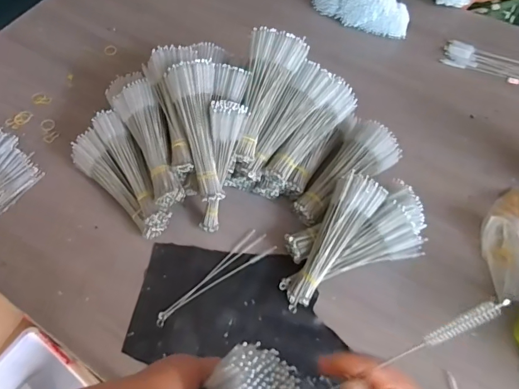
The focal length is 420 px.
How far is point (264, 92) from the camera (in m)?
0.718
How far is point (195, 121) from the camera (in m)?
0.696
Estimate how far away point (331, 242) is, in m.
0.690
